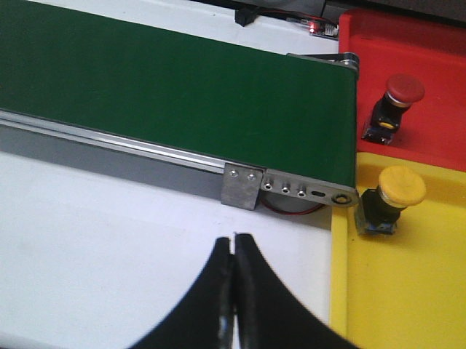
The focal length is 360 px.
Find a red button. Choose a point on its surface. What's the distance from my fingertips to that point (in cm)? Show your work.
Where the fingertips would meet: pixel (237, 263), depth: about 11.7 cm
Red button: pixel (405, 87), depth: about 36.1 cm
Forward = object depth - fingertip depth = 36.1 - 11.7 = 24.4 cm
Right of the fingertips: about 17.0 cm
Down from the fingertips: about -11.1 cm
Distance = sqrt(forward^2 + right^2 + down^2) = sqrt(24.4^2 + 17.0^2 + (-11.1)^2) = 31.7 cm
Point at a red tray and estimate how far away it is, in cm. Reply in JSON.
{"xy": [392, 43], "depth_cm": 51.8}
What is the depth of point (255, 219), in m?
0.352
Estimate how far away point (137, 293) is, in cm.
30.3
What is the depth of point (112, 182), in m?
0.361
